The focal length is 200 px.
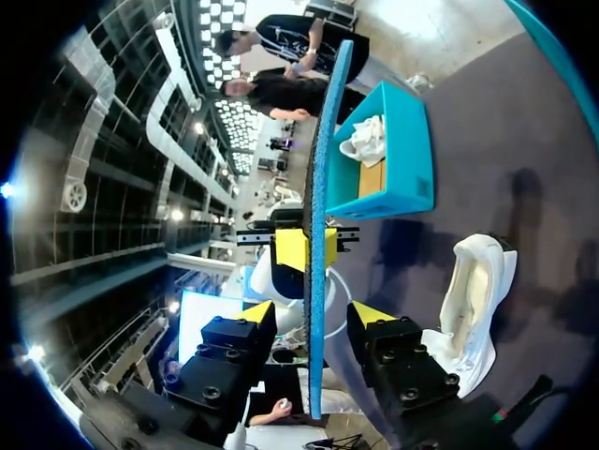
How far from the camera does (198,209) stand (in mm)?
6684

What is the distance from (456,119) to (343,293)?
70.1 cm

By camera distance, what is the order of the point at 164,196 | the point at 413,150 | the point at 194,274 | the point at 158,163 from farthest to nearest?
the point at 194,274 > the point at 164,196 > the point at 158,163 > the point at 413,150

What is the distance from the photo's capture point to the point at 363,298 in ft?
1.983

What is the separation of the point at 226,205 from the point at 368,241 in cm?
755.3

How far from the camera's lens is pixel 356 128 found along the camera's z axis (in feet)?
1.767

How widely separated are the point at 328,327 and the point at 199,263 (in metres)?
6.034

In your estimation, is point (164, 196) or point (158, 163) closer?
point (158, 163)

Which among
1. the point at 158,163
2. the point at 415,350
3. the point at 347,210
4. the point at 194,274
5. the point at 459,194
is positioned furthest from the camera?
the point at 194,274

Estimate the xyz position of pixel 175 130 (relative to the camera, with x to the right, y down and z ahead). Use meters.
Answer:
(-4.206, -3.054, 4.384)

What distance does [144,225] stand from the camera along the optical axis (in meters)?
4.101

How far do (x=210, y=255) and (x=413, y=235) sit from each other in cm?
771.2

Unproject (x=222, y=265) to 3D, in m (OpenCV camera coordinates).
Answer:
(-2.845, 1.106, 5.681)

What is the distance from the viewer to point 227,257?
6.770 m

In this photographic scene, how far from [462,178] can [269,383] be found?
4.488 ft

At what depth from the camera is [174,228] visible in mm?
5564

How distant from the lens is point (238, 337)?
0.069 meters

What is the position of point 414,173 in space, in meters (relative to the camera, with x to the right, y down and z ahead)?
(0.208, -0.116, 0.355)

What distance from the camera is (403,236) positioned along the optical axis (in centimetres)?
46.6

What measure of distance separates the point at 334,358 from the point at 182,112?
694.2cm

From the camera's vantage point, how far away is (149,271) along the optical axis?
4205 mm

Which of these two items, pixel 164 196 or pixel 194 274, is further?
pixel 194 274

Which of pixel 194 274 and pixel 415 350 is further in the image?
pixel 194 274
